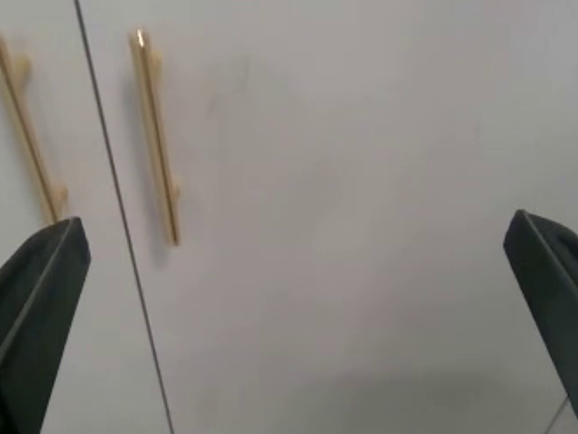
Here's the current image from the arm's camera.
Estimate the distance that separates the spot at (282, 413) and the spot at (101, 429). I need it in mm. roughly 199 mm
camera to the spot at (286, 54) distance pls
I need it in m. About 0.319 m.
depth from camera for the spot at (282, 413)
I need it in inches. It's roughly 22.9 in from the lens.
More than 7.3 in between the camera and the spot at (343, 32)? yep
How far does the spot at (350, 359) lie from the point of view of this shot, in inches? The spot at (350, 359) sits about 20.4 in away.
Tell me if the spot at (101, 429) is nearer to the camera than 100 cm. yep
